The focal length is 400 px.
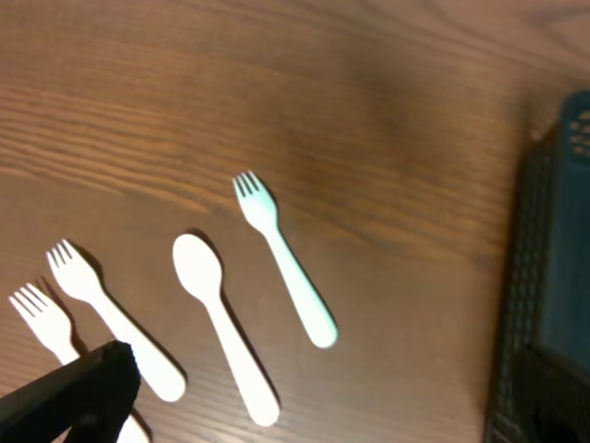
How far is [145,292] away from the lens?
33.2cm

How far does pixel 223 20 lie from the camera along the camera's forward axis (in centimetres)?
38.1

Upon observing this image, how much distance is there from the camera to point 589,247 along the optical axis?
32.4 cm

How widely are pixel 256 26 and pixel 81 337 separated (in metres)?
0.312

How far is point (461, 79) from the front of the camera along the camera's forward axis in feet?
1.193

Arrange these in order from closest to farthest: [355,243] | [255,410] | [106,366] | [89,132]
[106,366]
[255,410]
[355,243]
[89,132]

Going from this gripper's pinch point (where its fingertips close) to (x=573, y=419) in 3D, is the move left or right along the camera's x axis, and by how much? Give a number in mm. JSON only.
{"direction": "right", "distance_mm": 46}

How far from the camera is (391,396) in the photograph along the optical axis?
0.311 metres

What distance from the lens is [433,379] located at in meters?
0.313

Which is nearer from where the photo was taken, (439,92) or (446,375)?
(446,375)

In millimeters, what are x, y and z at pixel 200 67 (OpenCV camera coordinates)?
(-86, -142, 372)

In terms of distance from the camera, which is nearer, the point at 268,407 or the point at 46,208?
the point at 268,407

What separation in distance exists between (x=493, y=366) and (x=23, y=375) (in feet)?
1.222

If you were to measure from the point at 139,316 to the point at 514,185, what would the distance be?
0.338 m

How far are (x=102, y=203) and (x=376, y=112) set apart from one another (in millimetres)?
251

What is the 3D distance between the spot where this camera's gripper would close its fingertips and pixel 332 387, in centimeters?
24.1

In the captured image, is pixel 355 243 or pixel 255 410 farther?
pixel 355 243

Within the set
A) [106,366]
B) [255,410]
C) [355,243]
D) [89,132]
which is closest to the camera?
[106,366]

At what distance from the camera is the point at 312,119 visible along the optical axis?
0.359 m

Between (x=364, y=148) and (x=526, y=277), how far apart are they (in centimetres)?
16.7

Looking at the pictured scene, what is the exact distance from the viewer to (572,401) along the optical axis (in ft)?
0.226

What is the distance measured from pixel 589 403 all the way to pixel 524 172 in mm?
311

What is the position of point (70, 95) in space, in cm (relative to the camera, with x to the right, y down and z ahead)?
(-20.1, -11.3, 36.8)

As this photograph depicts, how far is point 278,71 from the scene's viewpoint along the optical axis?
1.211ft

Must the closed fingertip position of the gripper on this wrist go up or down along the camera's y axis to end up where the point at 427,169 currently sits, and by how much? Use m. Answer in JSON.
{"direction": "up", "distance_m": 0.080}

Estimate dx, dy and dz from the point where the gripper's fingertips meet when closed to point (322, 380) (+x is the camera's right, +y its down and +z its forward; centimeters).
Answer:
(1.8, 9.2, 22.0)

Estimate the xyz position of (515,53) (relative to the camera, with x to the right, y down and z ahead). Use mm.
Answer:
(211, -161, 368)
